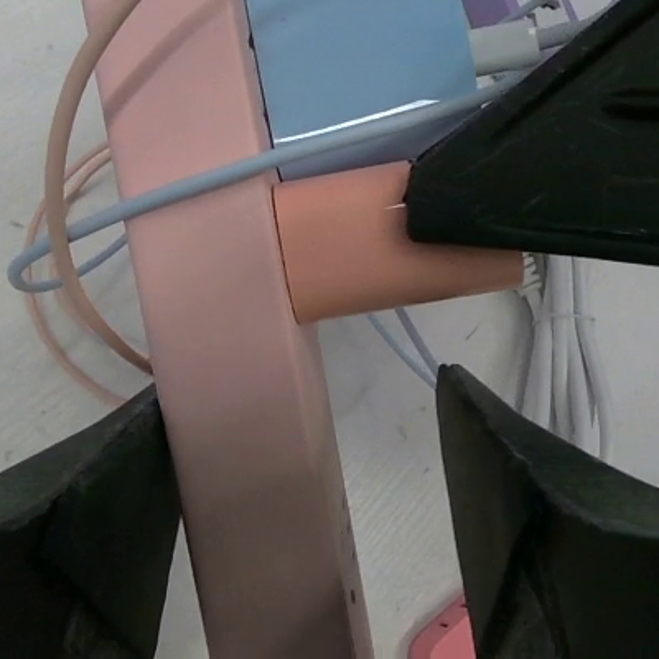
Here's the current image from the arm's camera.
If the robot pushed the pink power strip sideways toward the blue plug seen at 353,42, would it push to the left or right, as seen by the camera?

Right

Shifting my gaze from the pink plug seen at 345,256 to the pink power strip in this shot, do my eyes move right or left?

Left

